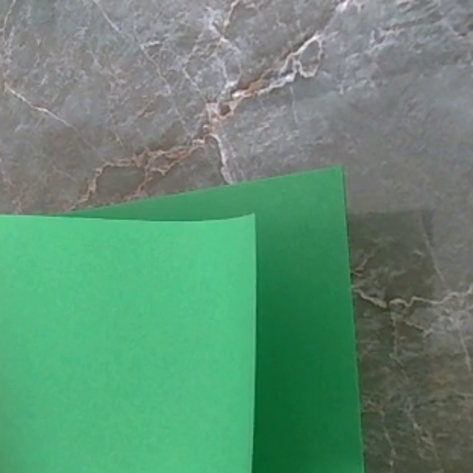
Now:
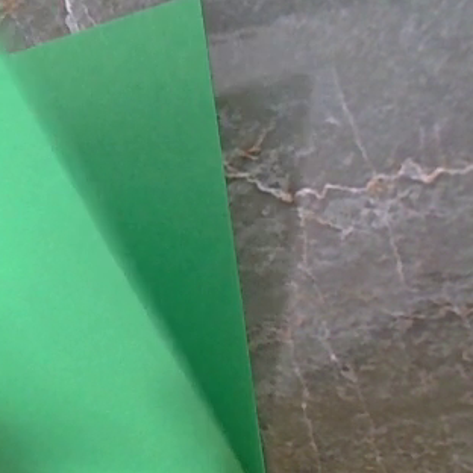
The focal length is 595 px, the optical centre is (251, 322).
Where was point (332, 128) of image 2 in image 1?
[418, 257]
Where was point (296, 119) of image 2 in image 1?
[391, 249]
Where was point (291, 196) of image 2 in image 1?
[386, 303]
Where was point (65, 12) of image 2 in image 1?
[221, 165]
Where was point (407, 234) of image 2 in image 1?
out of view
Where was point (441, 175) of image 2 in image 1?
out of view
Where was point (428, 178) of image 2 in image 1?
out of view
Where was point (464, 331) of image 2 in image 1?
out of view
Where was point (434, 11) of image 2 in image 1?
out of view
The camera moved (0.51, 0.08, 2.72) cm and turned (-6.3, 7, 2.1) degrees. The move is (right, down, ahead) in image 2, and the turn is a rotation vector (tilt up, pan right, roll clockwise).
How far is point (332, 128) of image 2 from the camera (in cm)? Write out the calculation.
In image 1: (418, 257)
Lens distortion: small
With the camera's turn undone = (418, 257) rotated by (6.3, -7, -2.1) degrees = (340, 187)
Disparity in y = 187 - 128 = 59 px
Pixels from centre = 187 - 322 = -135 px
Depth = (focal length * move down - pixels from centre * move ahead) / disparity = (595 * 0.08 - (-135) * 2.72) / 59 = (47.6 - (-367.2)) / 59 = 414.8 / 59 = 7.0 cm
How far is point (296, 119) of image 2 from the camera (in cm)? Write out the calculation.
In image 1: (391, 249)
Lens distortion: small
With the camera's turn undone = (391, 249) rotated by (6.3, -7, -2.1) degrees = (314, 180)
Disparity in y = 180 - 119 = 61 px
Pixels from centre = 180 - 322 = -142 px
Depth = (focal length * move down - pixels from centre * move ahead) / disparity = (595 * 0.08 - (-142) * 2.72) / 61 = (47.6 - (-386.24)) / 61 = 433.84 / 61 = 7.1 cm
